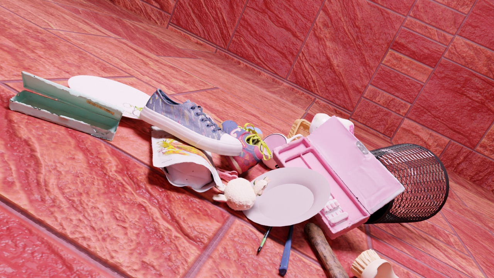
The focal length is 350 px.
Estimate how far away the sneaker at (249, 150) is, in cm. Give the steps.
Edge pixels: (224, 121), (248, 170)
Physical span parallel to the image plane ≈ 13.6 cm
Apparent span = √((248 − 224)² + (170 − 121)²) = 55 px
Depth = focal length × physical span ÷ apparent span = 350 × 13.6 ÷ 55 = 86.5 cm
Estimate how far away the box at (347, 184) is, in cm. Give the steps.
Edge pixels: (310, 134), (369, 218)
Physical span parallel to the image plane ≈ 21.7 cm
Apparent span = √((369 − 310)² + (218 − 134)²) = 103 px
Depth = focal length × physical span ÷ apparent span = 350 × 21.7 ÷ 103 = 73.7 cm
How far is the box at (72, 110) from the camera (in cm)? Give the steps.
Edge pixels: (16, 94), (116, 130)
Physical span parallel to the image plane ≈ 20.3 cm
Apparent span = √((116 − 16)² + (130 − 94)²) = 106 px
Depth = focal length × physical span ÷ apparent span = 350 × 20.3 ÷ 106 = 67.0 cm
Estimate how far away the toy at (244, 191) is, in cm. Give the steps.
Edge pixels: (212, 198), (269, 180)
Physical span parallel to the image plane ≈ 11.2 cm
Apparent span = √((269 − 212)² + (198 − 180)²) = 60 px
Depth = focal length × physical span ÷ apparent span = 350 × 11.2 ÷ 60 = 65.3 cm
